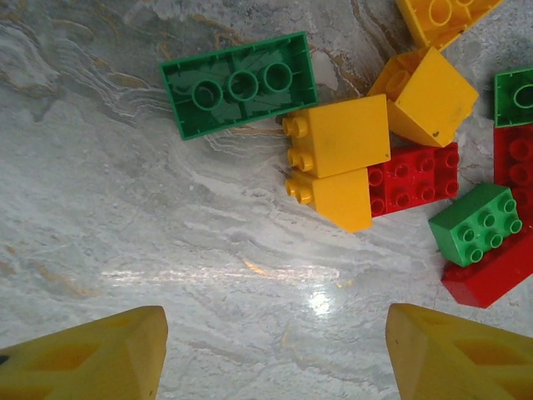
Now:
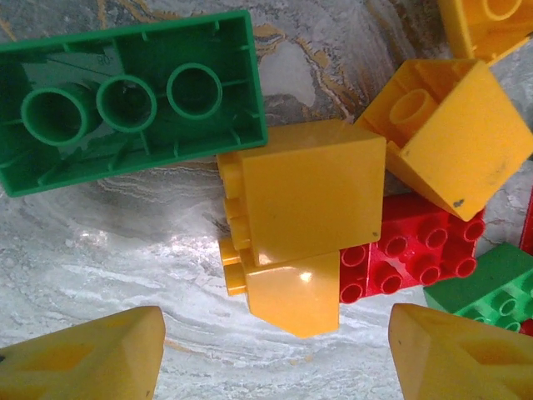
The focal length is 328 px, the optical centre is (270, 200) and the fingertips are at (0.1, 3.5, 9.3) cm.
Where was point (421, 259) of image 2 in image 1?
[420, 184]
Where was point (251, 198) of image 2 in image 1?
[313, 133]
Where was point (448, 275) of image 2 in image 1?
[441, 197]
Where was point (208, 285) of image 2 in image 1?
[278, 218]
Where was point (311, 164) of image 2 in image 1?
[345, 111]
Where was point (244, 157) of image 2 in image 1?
[308, 109]
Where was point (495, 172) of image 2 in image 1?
[455, 113]
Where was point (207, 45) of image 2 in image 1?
[281, 53]
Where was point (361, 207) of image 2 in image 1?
[377, 137]
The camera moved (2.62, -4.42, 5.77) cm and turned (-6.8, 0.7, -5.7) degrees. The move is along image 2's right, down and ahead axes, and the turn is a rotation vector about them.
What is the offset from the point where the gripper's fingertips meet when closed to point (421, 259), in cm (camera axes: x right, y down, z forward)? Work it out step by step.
Same point in image 1: (420, 184)
Lens distortion: small
Without the rotation = (420, 184) rotated by (6.8, -0.7, 5.7) degrees = (419, 160)
Parallax in y = 160 - 259 = -99 px
Pixels from centre = 160 - 200 = -40 px
Depth = (focal length * move down - pixels from centre * move ahead) / parallax = (328 * (-4.42) - (-40) * 5.77) / (-99) = (-1449.76 - (-230.8)) / (-99) = -1218.96 / (-99) = 12.3 cm
Right of the camera = (x - centre x) * depth / focal length = (421 - 270) * 12.3 / 328 = 5.7 cm
Down from the camera = (y - centre y) * depth / focal length = (259 - 200) * 12.3 / 328 = 2.2 cm
From the fingertips = (right, down, depth) - fingertips = (5.7, 2.2, 12.3) - (0.1, 3.5, 9.3) = (5.6, -1.3, 3.0) cm
Would closing now pinch that exact spot? no
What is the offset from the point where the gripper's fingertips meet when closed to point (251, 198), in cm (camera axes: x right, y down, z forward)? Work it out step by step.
Same point in image 1: (313, 133)
Lens distortion: small
Without the rotation = (313, 133) rotated by (6.8, -0.7, 5.7) degrees = (319, 96)
Parallax in y = 96 - 198 = -102 px
Pixels from centre = 96 - 200 = -104 px
Depth = (focal length * move down - pixels from centre * move ahead) / parallax = (328 * (-4.42) - (-104) * 5.77) / (-102) = (-1449.76 - (-600.08)) / (-102) = -849.68 / (-102) = 8.3 cm
Right of the camera = (x - centre x) * depth / focal length = (251 - 270) * 8.3 / 328 = -0.5 cm
Down from the camera = (y - centre y) * depth / focal length = (198 - 200) * 8.3 / 328 = -0.1 cm
From the fingertips = (right, down, depth) - fingertips = (-0.5, -0.1, 8.3) - (0.1, 3.5, 9.3) = (-0.6, -3.6, -1.0) cm
Would closing now pinch that exact spot? no
